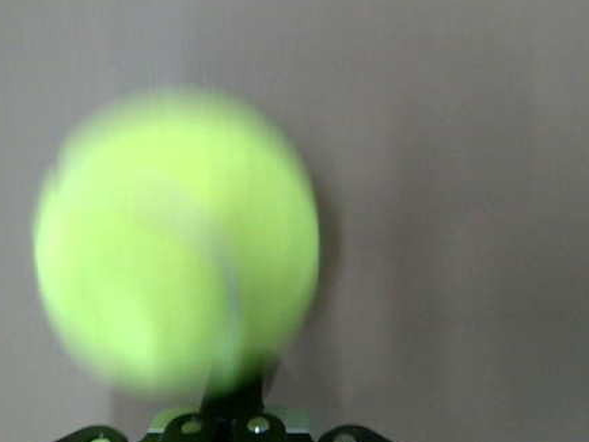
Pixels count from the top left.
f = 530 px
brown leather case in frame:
no
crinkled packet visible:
no
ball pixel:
(178, 242)
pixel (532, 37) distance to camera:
15.4cm
